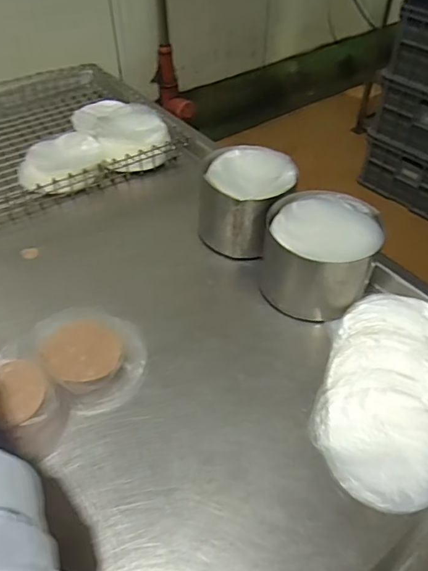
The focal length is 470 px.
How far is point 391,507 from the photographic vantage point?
0.46m

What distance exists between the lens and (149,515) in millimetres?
453

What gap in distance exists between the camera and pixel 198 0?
6.854 ft

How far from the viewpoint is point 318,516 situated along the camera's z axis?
1.487 ft

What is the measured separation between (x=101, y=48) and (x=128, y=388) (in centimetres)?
192.7

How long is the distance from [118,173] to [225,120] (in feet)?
6.14

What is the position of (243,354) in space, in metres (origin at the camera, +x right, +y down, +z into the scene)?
(0.036, 0.084, 0.578)

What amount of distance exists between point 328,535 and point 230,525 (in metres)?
0.09

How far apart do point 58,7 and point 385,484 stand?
6.826ft

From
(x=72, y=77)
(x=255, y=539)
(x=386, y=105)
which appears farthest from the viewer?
(x=386, y=105)

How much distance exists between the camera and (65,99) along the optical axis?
1.05 m

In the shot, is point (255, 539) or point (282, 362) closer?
point (255, 539)

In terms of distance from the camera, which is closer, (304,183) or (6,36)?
(6,36)

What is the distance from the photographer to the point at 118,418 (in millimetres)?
517

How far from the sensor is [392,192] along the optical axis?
2002mm

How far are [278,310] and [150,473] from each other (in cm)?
25.7

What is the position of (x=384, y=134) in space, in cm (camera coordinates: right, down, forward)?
(68.4, -60.5, 188.9)

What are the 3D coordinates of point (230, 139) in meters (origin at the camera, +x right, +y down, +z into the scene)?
(0.094, -0.824, 2.654)

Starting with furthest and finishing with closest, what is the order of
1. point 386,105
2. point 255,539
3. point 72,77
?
point 386,105, point 72,77, point 255,539

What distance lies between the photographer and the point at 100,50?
2043mm

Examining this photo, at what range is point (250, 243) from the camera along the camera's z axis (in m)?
0.67

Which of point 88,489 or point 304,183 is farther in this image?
point 304,183

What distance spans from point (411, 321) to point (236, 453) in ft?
0.86
